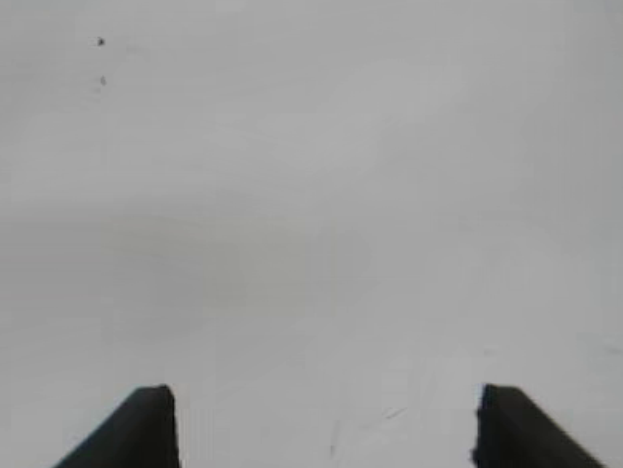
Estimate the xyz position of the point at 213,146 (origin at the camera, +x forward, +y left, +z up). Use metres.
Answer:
(0.347, 0.041, 0.037)

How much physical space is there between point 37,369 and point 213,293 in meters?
0.072

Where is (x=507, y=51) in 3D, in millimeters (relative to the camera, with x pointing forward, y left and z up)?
(359, -85, 79)

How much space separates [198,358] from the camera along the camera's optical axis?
31.5cm

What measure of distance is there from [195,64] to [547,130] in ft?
0.499

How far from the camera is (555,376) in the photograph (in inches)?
12.21

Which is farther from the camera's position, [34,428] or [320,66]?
[320,66]

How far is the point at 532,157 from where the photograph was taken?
0.342 m

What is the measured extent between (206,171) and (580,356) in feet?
0.543

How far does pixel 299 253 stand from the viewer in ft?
1.081

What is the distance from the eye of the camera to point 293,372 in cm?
31.3

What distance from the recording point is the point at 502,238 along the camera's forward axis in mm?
330

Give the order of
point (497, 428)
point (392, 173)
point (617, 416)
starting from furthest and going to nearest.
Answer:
point (392, 173) → point (617, 416) → point (497, 428)

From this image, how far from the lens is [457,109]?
0.350m

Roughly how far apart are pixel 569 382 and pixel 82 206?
0.669ft

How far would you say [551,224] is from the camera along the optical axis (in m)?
0.332

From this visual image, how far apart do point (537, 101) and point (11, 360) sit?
0.237 m

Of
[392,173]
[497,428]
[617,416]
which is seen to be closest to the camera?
[497,428]

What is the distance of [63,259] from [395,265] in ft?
0.433

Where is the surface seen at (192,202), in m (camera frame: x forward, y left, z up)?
(0.338, 0.048, 0.013)

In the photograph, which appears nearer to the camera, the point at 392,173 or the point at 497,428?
the point at 497,428

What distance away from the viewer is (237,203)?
0.337m
